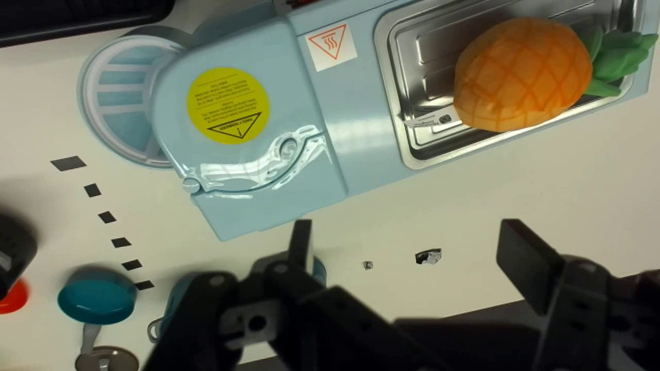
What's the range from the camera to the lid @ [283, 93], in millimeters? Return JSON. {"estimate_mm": 308}
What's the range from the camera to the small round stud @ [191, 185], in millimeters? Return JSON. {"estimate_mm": 341}
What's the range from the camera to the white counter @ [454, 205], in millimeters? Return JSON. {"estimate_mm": 663}
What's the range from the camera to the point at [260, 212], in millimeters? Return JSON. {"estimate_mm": 367}
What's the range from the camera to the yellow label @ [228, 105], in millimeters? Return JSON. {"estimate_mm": 307}
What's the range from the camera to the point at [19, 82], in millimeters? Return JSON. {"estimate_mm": 461}
